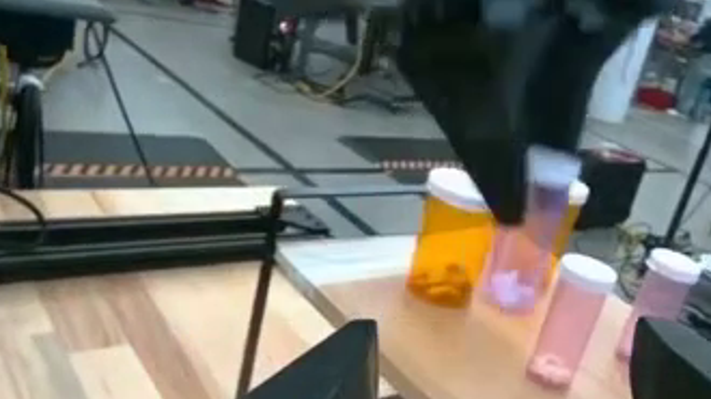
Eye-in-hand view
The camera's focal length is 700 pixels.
Suppose a toss meant for the orange translucent bottle at (457, 218) hit the pink bottle at (587, 277) instead. Did it go wide to the right or left of the target, as seen by the camera?
right

Leave the rightmost of the two items and take the other. Which one gets taken, the cap at (673, 266) or the orange translucent bottle at (457, 218)?
the orange translucent bottle

Suppose you trimmed away the left half of the picture. Would most of the pink bottle at (587, 277) remain?
yes

